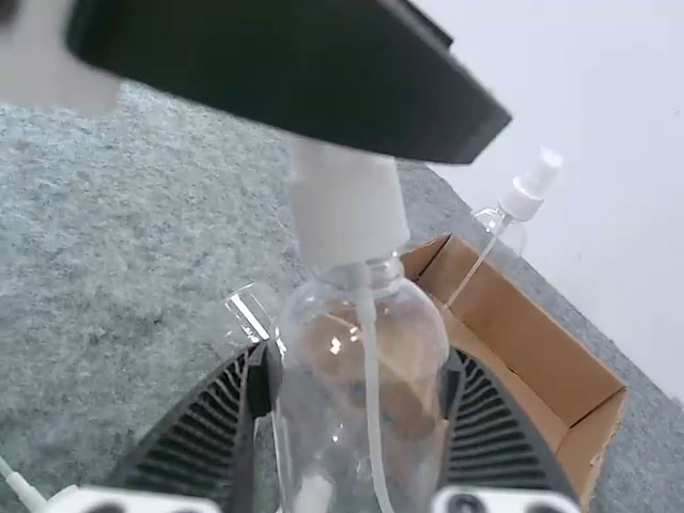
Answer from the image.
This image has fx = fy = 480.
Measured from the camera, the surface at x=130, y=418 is 0.214 m away.
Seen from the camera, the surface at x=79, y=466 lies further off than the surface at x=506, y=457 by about 0.107 m.
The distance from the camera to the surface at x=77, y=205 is 0.289 m.
